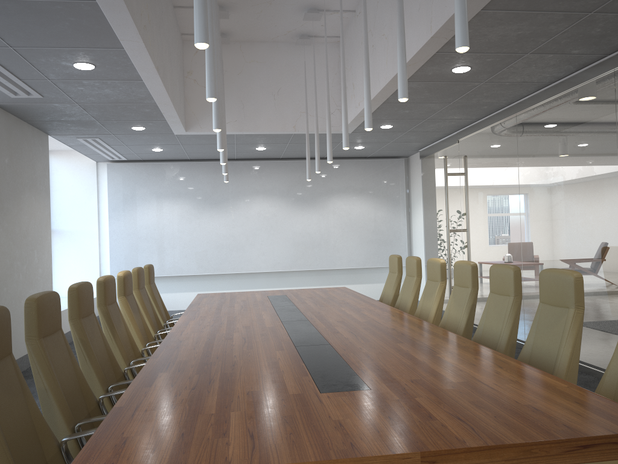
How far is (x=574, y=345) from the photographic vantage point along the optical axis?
3.54 m

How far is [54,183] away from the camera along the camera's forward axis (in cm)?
1149

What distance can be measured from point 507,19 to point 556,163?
107 inches

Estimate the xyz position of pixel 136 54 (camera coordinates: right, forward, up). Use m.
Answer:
(-1.65, 5.11, 1.69)

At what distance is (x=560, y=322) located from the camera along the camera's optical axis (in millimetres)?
3690

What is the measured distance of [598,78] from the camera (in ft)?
19.3

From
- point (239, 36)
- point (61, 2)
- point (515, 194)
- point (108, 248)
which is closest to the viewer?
point (61, 2)

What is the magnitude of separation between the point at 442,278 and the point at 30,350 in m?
4.22

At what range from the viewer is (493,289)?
4.69 metres

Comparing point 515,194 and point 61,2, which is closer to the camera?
point 61,2

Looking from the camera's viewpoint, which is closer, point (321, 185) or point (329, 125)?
point (329, 125)

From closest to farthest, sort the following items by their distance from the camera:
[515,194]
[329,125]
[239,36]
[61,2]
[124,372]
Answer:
[61,2] → [124,372] → [329,125] → [515,194] → [239,36]

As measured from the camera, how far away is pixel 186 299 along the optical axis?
11851 mm

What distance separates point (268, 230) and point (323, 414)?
31.5ft

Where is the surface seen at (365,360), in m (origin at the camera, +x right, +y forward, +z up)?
(0.36, 3.39, -0.82)

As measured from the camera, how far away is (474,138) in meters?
8.96

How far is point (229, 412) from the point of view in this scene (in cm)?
246

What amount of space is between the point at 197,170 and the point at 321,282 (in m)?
3.74

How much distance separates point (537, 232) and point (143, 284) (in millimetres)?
5167

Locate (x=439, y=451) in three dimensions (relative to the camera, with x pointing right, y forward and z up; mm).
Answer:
(474, 1951, -797)

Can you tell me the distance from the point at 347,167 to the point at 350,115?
3.79m

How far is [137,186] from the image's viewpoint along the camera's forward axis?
11553 mm

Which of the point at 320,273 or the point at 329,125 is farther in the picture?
the point at 320,273
